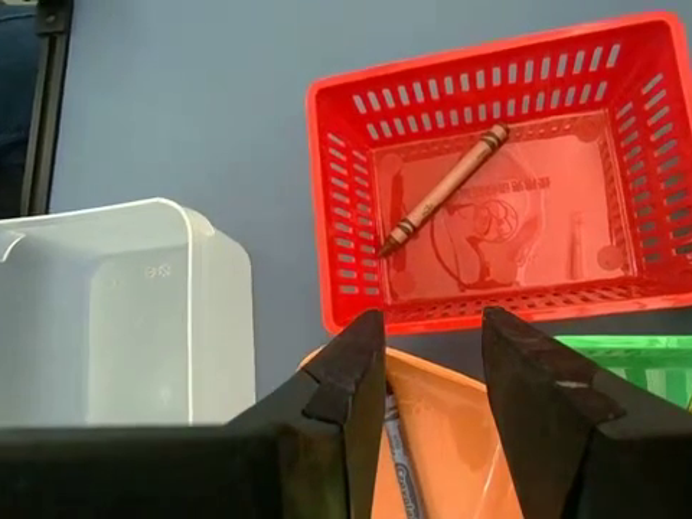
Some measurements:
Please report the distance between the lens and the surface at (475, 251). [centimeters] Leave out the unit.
23.1
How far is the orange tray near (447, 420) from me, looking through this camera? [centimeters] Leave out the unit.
22.4
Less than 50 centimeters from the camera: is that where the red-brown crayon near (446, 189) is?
yes
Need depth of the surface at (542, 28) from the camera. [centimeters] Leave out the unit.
23.6
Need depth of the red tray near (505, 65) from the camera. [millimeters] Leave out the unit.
193
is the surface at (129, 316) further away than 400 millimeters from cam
no
